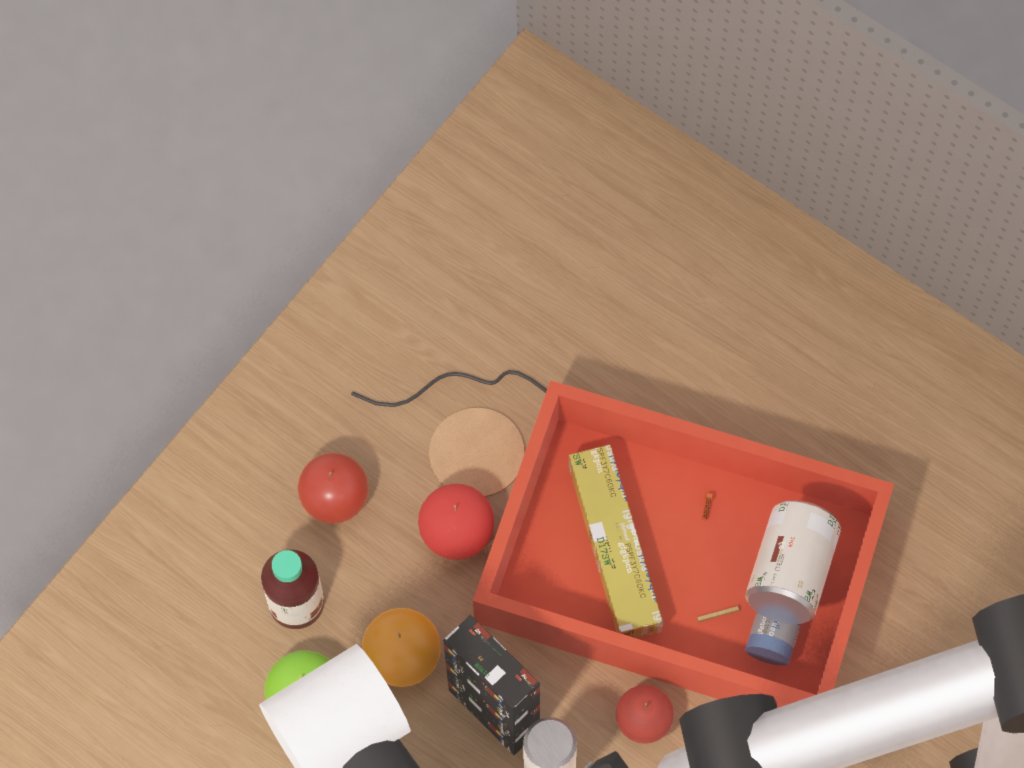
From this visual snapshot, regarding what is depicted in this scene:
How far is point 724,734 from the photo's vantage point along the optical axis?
232.6 centimetres

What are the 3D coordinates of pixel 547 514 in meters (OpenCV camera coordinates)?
(0.038, 0.140, 2.988)

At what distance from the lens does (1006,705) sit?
7.222 ft

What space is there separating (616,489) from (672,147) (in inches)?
17.16

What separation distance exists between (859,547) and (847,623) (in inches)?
5.19

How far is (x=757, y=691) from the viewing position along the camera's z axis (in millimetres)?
2842

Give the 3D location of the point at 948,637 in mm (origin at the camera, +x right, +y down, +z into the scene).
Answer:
(461, 268, 2935)

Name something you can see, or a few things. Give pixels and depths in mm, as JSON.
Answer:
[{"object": "bottle", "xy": [292, 589], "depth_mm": 2853}]

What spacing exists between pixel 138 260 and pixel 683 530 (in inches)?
54.79

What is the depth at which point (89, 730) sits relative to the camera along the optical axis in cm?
290.5

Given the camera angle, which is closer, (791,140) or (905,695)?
(905,695)

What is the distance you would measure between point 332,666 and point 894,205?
2.735ft

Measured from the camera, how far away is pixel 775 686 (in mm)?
2839

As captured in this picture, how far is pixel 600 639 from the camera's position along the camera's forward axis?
285.9 cm

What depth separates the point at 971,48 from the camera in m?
4.233

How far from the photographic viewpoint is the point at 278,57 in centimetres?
423.8

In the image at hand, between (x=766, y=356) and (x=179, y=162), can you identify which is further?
(x=179, y=162)
